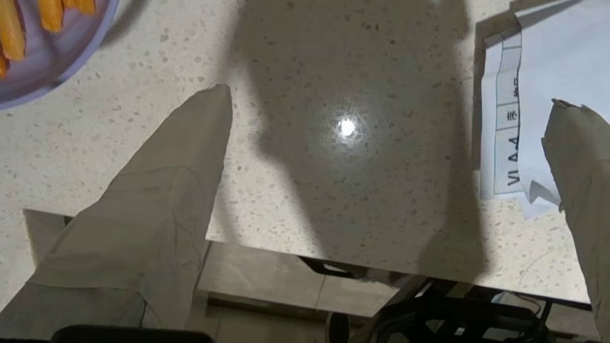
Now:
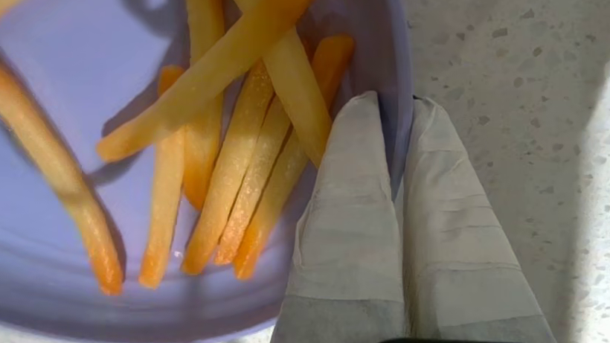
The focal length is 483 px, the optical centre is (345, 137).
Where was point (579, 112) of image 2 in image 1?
out of view
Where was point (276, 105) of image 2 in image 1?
out of view
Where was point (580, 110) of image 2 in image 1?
out of view
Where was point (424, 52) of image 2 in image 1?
out of view
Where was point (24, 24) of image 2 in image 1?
out of view
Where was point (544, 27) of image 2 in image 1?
out of view
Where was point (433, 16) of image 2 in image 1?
out of view
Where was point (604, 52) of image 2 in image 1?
out of view
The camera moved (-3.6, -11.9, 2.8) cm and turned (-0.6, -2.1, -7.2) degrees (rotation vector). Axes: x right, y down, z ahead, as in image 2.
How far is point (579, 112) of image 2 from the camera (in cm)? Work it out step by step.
Same point in image 1: out of view, so can't triangulate
Depth ≈ 13.4 cm
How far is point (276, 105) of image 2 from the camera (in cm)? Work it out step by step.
Same point in image 1: out of view, so can't triangulate
Depth ≈ 14.1 cm
